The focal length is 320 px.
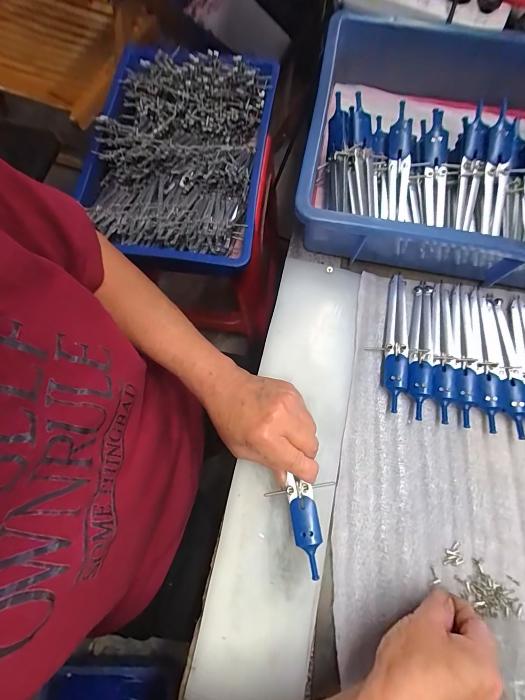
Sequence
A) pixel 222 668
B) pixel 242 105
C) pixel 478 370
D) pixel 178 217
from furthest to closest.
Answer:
pixel 242 105 > pixel 178 217 > pixel 478 370 > pixel 222 668

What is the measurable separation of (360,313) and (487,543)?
23.8cm

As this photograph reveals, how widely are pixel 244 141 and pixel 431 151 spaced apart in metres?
0.394

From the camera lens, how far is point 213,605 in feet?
0.875

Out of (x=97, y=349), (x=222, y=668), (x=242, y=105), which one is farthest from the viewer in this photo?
(x=242, y=105)

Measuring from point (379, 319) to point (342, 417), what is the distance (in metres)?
0.117

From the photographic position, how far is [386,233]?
0.958 ft

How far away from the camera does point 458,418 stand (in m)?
0.309

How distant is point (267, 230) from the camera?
88.3 centimetres

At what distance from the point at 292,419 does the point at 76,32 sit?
1.482 metres

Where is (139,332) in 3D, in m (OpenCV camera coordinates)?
(-0.112, -0.016, 0.290)

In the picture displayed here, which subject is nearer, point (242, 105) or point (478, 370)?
point (478, 370)

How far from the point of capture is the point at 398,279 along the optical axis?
0.352 metres

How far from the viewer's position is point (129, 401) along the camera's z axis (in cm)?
24.6

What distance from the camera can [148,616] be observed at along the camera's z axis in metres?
0.356

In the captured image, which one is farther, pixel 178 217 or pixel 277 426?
pixel 178 217

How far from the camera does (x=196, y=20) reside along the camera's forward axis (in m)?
1.315

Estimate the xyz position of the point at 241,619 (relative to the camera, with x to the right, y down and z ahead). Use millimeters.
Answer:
(-17, 218, 260)

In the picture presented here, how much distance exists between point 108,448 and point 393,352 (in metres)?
0.267

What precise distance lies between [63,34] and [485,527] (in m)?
1.638

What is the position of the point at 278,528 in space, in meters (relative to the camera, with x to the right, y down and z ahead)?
(0.014, 0.159, 0.284)

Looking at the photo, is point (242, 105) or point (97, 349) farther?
point (242, 105)

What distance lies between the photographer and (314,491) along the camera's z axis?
26.6 cm
